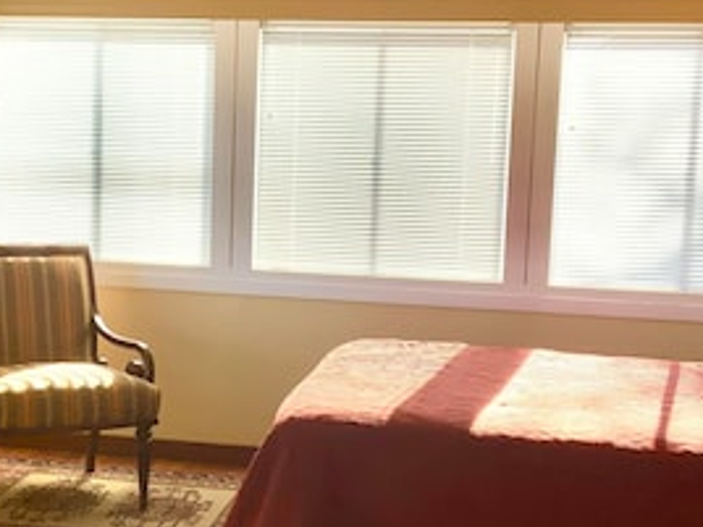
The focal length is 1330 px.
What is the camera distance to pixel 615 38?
551 cm

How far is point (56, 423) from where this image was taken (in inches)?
191

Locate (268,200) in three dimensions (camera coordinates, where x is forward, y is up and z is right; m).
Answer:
(5.80, 0.27, -0.36)

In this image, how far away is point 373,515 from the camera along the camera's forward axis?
3.81 meters

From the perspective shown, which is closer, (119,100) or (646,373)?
(646,373)

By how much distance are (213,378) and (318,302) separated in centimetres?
59

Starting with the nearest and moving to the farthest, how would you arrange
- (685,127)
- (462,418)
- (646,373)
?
(462,418), (646,373), (685,127)

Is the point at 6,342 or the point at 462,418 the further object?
the point at 6,342

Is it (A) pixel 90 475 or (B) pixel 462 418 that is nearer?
(B) pixel 462 418

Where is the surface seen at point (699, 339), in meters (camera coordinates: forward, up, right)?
(5.54, -0.31, 1.40)

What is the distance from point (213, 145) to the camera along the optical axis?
228 inches

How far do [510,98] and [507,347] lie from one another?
1.04m

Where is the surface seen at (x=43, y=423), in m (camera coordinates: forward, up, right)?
(4.84, -0.59, -1.14)

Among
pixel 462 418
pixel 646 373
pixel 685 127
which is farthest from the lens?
pixel 685 127

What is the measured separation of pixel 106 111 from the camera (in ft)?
19.2

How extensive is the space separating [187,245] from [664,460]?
9.06 ft

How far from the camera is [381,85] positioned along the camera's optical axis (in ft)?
18.6

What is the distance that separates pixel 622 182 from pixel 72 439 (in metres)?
2.63

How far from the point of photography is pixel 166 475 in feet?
18.2

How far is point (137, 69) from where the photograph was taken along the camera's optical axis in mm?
5832

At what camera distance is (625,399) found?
4.25 meters

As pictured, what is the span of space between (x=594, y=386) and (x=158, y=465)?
2.16m

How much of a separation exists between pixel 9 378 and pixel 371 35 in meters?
2.09
